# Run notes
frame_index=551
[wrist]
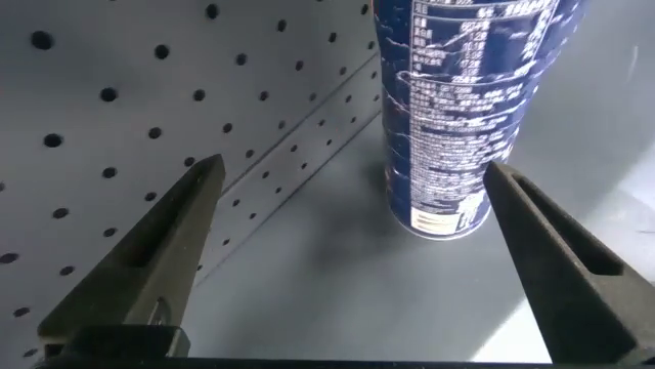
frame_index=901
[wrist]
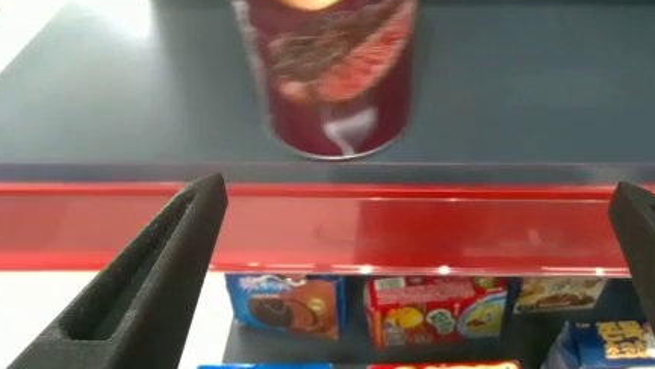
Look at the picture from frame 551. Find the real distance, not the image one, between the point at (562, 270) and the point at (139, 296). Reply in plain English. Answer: The distance from the point at (562, 270) to the point at (139, 296) is 10.1 centimetres.
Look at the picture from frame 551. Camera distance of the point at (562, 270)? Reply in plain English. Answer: The image puts the point at (562, 270) at a depth of 8.4 centimetres.
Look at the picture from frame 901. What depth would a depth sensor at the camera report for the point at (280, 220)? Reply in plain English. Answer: The point at (280, 220) has a depth from the camera of 18.7 centimetres.
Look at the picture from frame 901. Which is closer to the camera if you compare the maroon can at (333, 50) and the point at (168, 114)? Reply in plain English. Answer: From the camera's viewpoint, the closer of the maroon can at (333, 50) and the point at (168, 114) is the maroon can at (333, 50).
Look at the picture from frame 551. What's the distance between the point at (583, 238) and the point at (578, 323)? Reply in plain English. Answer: The point at (578, 323) lies at a distance from the point at (583, 238) of about 2.3 centimetres.
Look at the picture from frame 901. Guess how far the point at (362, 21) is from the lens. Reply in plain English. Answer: Along the camera's viewing axis, the point at (362, 21) is 15.0 centimetres out.
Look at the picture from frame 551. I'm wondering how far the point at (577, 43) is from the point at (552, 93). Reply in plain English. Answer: In the real scene, the point at (552, 93) and the point at (577, 43) are separated by 5.7 centimetres, point to point.
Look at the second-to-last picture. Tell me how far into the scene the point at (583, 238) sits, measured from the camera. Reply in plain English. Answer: Measured from the camera, the point at (583, 238) is 8.9 centimetres away.
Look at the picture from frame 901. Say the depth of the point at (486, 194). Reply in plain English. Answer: In camera coordinates, the point at (486, 194) has a depth of 17.2 centimetres.
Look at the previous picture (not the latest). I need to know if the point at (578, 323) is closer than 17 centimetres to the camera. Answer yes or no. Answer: yes
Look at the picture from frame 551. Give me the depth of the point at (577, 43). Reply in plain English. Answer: The estimated depth of the point at (577, 43) from the camera is 26.5 centimetres.
